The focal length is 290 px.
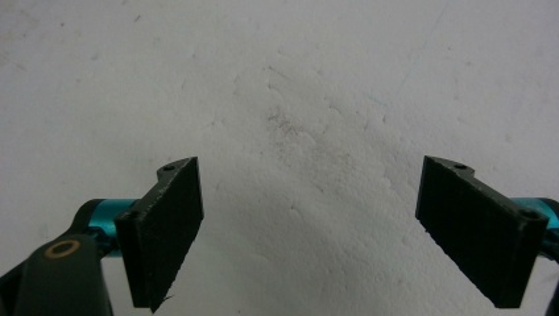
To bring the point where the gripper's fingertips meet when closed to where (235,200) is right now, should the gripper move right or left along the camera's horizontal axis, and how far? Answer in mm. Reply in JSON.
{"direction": "left", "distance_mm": 30}

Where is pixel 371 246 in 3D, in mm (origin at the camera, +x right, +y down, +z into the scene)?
(43, 42, 135)

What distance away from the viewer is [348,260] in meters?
0.134

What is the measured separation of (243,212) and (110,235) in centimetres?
7.3

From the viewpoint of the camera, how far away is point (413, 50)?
0.516ft

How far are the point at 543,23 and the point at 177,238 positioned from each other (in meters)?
0.215

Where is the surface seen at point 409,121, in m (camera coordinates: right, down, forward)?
(0.067, -0.019, 0.148)

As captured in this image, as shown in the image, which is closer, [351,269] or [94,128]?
[351,269]

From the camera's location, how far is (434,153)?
14.4 cm

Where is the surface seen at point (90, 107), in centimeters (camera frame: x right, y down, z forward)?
(-10.3, -2.8, 15.6)

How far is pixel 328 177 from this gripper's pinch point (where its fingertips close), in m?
0.034

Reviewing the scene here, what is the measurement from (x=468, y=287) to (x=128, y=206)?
5.70 inches

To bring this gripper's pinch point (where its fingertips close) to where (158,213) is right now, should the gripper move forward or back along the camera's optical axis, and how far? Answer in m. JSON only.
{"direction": "back", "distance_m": 0.041}

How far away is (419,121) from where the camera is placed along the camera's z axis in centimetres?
14.8

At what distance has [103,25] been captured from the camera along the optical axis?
167 mm

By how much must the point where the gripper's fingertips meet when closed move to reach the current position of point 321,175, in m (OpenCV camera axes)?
(0.012, 0.002, 0.031)

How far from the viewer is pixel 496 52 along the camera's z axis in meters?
0.155

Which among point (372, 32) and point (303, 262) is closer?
point (303, 262)

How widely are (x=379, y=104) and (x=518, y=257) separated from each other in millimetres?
100

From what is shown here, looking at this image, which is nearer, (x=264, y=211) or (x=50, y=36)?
(x=264, y=211)

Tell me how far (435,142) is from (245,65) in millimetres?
108

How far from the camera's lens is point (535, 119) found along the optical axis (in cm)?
14.6

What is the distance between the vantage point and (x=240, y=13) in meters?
0.166

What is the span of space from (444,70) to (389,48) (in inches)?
1.25

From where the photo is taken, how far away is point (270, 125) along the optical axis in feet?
0.492
